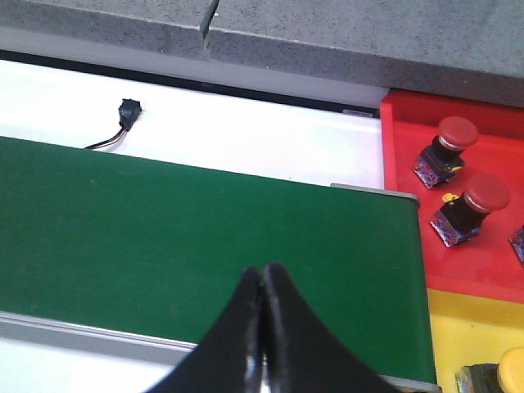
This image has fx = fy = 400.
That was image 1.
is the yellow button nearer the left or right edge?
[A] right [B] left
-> [A]
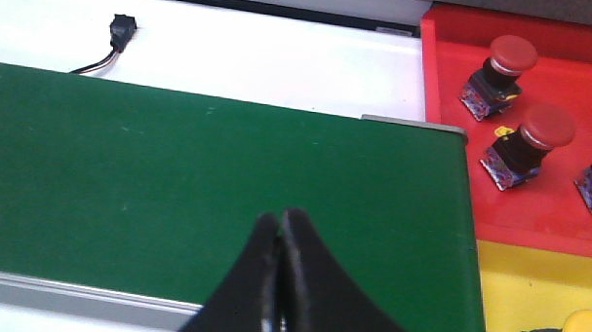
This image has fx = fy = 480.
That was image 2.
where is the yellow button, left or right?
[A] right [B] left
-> [A]
